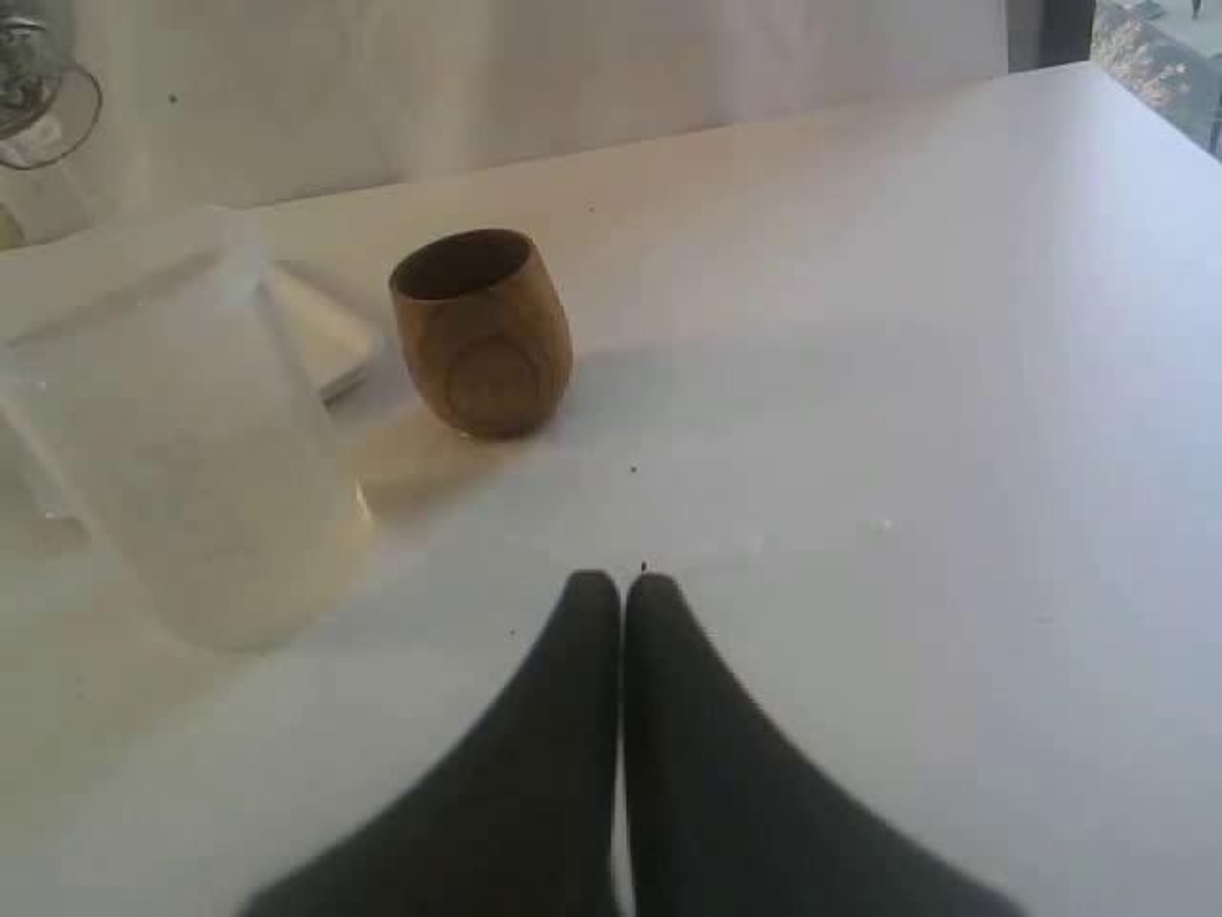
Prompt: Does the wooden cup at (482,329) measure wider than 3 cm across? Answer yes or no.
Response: Yes

